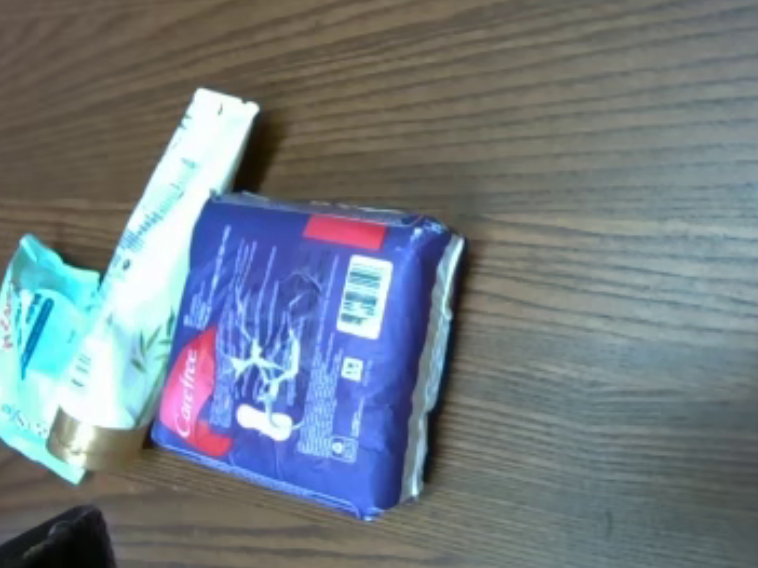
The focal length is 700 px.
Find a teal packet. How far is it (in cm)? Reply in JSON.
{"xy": [48, 292], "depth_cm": 40.1}
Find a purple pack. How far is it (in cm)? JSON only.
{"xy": [316, 303], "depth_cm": 29.8}
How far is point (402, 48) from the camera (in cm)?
35.8
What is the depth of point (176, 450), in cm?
32.5
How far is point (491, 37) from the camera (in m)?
0.341
